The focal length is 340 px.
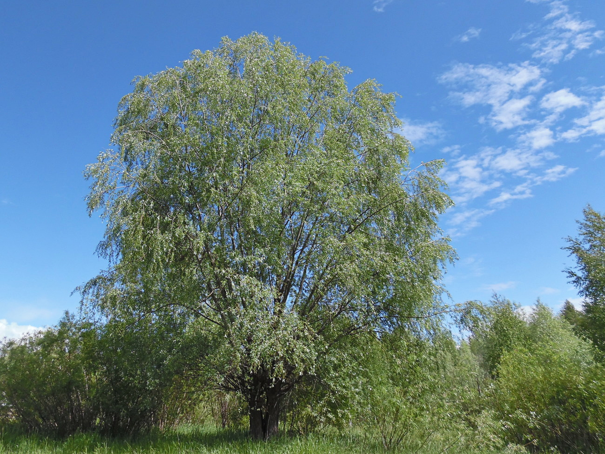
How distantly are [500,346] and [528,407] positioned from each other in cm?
1523

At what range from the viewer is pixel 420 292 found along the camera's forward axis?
971 cm

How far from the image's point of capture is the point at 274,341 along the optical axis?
7855 millimetres

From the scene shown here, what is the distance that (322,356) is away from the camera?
927 cm

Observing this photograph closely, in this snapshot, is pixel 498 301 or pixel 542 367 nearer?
pixel 542 367

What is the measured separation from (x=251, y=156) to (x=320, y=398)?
7.65 meters

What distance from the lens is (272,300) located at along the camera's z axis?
841 cm

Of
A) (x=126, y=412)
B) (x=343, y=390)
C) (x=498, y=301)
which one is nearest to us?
(x=343, y=390)

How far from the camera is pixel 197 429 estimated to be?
1391 cm

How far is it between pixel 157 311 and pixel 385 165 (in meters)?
8.67

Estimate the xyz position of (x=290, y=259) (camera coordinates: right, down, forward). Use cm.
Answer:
(-36, 97, 1039)

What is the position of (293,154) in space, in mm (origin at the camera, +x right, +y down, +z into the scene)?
(-317, -2537, 12047)

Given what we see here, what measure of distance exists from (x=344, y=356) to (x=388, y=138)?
7658 millimetres

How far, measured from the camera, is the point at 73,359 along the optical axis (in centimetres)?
1163

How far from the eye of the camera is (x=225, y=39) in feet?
40.6

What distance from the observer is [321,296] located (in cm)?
1008

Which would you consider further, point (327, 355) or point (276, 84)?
point (276, 84)

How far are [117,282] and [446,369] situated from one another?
1062cm

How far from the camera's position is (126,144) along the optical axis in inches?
381

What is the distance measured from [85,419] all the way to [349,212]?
1098cm

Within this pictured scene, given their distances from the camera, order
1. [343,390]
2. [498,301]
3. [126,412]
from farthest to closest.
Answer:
[498,301]
[126,412]
[343,390]

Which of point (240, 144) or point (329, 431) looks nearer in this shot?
point (240, 144)

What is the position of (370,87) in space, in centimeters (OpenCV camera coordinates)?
(267, -546, 1348)
